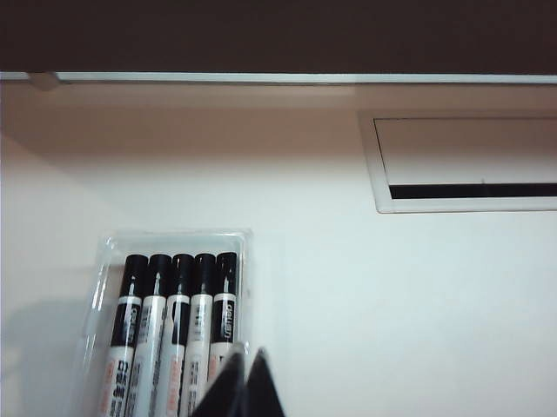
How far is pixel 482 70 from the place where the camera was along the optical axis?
1.267ft

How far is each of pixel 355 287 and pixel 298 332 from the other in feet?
0.178

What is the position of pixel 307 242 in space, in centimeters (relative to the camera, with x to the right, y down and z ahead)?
(1.7, 2.6, 31.3)

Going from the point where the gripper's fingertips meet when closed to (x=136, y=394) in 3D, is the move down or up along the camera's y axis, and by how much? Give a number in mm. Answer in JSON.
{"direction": "down", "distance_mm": 72}

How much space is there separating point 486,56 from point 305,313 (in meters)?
0.290

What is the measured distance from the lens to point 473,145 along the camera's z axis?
1.232ft

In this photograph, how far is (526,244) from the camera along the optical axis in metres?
0.323

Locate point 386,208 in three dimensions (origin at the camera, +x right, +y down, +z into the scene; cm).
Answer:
(8.5, -0.1, 33.3)

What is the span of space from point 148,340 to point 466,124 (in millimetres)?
341

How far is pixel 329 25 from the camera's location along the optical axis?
1.071ft

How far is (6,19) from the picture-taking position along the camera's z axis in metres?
0.303

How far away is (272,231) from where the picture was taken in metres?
0.316

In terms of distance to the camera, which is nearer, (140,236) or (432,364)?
(432,364)

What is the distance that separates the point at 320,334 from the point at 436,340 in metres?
0.082

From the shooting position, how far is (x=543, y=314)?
294 mm

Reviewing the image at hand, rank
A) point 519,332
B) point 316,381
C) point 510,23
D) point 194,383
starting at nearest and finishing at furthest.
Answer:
1. point 194,383
2. point 316,381
3. point 519,332
4. point 510,23

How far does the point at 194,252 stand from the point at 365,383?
151 mm

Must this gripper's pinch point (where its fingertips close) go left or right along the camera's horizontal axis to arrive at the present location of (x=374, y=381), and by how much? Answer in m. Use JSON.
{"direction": "right", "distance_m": 0.068}

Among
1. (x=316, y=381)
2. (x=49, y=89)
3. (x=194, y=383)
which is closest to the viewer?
(x=194, y=383)

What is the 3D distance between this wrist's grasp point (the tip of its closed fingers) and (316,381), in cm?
18.4

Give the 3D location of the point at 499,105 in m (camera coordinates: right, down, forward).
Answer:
(0.218, -0.107, 0.406)

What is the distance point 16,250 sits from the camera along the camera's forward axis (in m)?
0.294

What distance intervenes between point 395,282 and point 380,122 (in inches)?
6.50

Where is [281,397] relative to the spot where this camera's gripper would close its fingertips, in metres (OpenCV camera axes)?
(0.006, 0.083, 0.160)

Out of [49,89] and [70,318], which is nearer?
[70,318]

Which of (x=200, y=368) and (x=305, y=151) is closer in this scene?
(x=200, y=368)

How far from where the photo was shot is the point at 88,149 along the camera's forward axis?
1.136 feet
